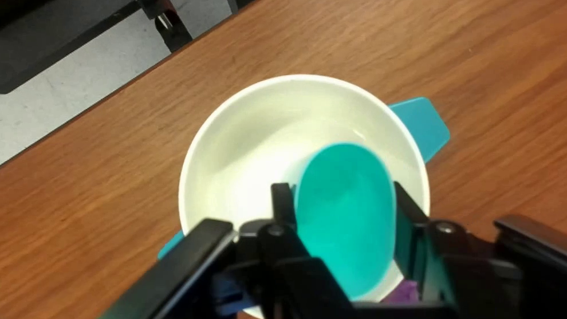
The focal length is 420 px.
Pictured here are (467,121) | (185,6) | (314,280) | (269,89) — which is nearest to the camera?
(314,280)

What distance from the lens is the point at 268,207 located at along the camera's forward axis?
27.3 centimetres

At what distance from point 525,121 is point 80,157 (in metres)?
0.29

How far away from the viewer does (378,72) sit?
0.28 meters

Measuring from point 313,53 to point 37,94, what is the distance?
997mm

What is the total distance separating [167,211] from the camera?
10.76 inches

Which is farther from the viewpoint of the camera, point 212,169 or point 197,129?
point 197,129

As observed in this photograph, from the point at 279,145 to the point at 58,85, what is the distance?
96.5cm

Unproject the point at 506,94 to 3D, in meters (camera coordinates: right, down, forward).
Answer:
(0.142, -0.041, 0.275)

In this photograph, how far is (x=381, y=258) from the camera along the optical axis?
172mm

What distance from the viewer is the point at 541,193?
0.886ft

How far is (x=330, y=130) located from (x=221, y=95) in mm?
76

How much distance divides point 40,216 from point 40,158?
0.04 meters

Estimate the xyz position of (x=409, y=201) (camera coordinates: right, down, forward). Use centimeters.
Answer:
(4.4, 1.5, 15.0)

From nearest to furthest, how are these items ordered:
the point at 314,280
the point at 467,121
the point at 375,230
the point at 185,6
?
1. the point at 314,280
2. the point at 375,230
3. the point at 467,121
4. the point at 185,6

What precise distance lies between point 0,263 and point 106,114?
12.3 centimetres

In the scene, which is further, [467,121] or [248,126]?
[467,121]

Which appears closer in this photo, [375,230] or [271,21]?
[375,230]

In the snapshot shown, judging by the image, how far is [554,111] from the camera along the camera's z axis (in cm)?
27.4

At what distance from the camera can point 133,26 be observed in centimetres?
104.0

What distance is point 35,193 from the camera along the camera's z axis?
27.5 centimetres

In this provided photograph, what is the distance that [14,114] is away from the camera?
3.404 feet

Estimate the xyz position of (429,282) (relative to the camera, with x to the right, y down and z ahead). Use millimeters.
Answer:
(42, 36, 124)
